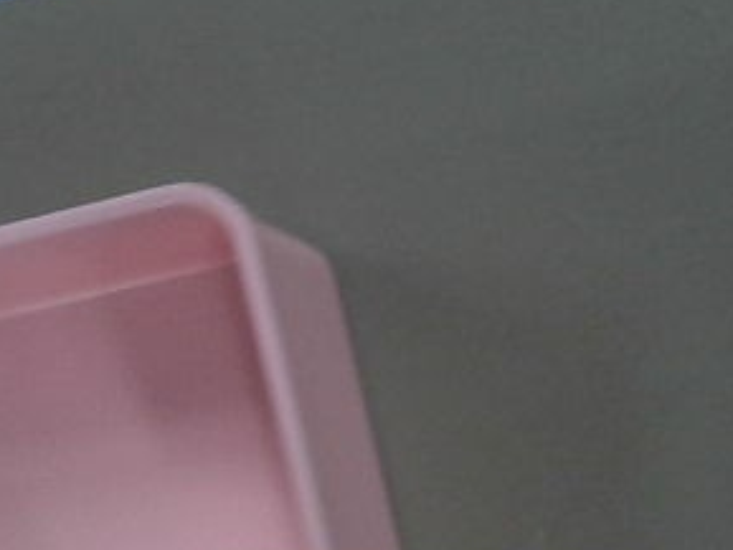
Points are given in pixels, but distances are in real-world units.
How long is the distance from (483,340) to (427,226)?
36 mm

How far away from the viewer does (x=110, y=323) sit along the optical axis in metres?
0.35

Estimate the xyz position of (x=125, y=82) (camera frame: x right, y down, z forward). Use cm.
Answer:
(-7.2, -5.7, 34.7)

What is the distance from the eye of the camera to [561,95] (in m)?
0.32

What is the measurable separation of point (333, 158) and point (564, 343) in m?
0.08

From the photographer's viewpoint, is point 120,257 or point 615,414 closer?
point 120,257

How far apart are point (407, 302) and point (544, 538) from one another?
2.98 inches

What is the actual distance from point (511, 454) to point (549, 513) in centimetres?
1.9

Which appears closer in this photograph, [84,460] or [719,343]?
[719,343]

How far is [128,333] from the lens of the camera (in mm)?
346

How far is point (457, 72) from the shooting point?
32.8 centimetres

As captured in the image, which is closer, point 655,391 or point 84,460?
point 655,391

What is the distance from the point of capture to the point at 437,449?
330 millimetres

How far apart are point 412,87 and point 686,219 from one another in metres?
0.08

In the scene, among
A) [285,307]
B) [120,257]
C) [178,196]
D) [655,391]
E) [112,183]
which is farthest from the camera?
[112,183]

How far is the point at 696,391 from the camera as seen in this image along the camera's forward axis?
12.49 inches

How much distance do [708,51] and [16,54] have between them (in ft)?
0.66

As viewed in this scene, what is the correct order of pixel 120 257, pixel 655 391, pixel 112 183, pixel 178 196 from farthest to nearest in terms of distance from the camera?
1. pixel 112 183
2. pixel 655 391
3. pixel 120 257
4. pixel 178 196

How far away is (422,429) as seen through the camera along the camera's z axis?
0.33 meters

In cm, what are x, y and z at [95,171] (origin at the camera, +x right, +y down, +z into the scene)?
(-8.2, -3.1, 35.0)

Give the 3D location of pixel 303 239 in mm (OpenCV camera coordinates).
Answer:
(-18, -10, 337)

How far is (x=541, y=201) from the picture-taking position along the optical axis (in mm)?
324

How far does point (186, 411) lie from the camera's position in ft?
1.12
